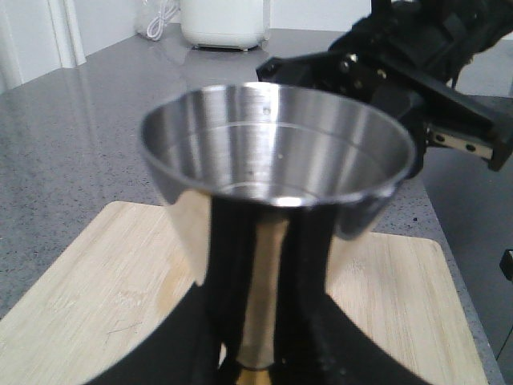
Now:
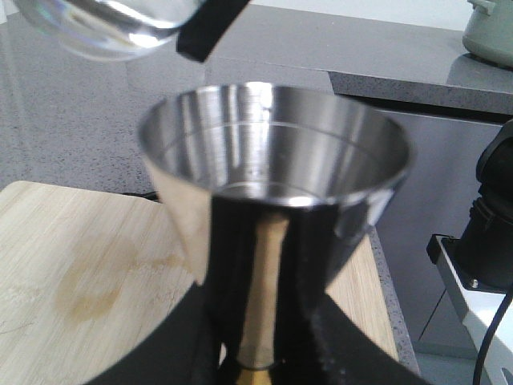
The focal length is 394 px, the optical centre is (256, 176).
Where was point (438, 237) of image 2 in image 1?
[511, 253]
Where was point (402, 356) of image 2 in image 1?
[484, 364]
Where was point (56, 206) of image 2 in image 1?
[149, 222]
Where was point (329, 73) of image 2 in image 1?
hidden
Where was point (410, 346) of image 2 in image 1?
[492, 355]
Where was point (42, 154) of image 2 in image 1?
[129, 178]
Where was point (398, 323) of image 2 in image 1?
[478, 333]
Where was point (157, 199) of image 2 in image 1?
hidden
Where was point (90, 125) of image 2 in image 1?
hidden
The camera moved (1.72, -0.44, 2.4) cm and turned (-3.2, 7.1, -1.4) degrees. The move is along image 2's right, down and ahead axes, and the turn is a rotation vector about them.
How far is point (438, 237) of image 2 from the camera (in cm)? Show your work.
In image 1: (511, 253)
Lens distortion: small
Without the rotation = (511, 253) rotated by (3.2, -7.1, 1.4) degrees = (443, 231)
Parallax in y = 231 − 237 = -6 px, too small to triangulate
Estimated depth ≈ 47.6 cm
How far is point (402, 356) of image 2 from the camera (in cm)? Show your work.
In image 1: (484, 364)
Lens distortion: small
Without the rotation = (484, 364) rotated by (3.2, -7.1, 1.4) degrees = (415, 332)
Parallax in y = 332 − 356 = -24 px
Pixels from centre = 332 − 176 = 156 px
Depth = (focal length × move down − pixels from centre × move ahead) ÷ parallax = (394 × (-0.44) − 156 × 2.4) ÷ (-24) = (-173.36 − 374.4) ÷ (-24) = -547.76 ÷ (-24) = 22.8 cm
